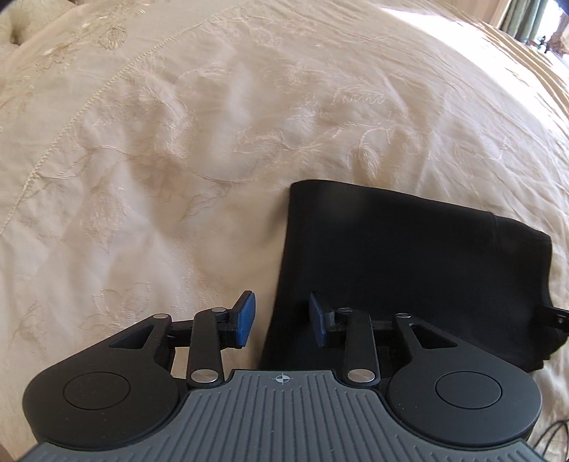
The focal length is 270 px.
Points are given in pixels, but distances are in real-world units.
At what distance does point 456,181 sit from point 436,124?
3.37 inches

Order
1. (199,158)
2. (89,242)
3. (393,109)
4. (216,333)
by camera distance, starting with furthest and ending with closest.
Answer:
(393,109) → (199,158) → (89,242) → (216,333)

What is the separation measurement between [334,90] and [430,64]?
0.247 metres

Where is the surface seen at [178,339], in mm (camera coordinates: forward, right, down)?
(88, -39, 38)

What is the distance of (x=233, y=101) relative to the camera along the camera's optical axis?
0.767 feet

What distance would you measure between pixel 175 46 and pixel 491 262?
40.3cm

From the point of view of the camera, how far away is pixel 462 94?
0.302m

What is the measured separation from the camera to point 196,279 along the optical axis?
0.596 ft

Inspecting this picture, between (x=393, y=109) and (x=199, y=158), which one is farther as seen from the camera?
(x=393, y=109)

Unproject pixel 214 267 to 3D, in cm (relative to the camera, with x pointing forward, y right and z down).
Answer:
(18.7, -5.0, 2.2)

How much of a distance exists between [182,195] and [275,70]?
187 mm

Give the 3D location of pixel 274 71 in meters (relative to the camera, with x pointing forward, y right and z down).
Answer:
(0.261, -0.011, -0.191)

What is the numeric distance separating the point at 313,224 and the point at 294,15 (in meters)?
0.409

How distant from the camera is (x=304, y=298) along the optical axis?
0.502 ft

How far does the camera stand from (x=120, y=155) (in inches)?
7.77

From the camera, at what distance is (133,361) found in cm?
6.1

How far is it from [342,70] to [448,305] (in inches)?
11.44

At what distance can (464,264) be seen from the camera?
0.171 metres

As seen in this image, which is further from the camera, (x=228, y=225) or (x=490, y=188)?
(x=490, y=188)

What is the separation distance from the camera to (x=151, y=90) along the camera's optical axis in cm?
21.3

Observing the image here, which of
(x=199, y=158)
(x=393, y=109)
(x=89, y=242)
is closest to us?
(x=89, y=242)

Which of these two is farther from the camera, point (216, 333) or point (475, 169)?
point (475, 169)

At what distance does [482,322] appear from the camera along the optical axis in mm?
152
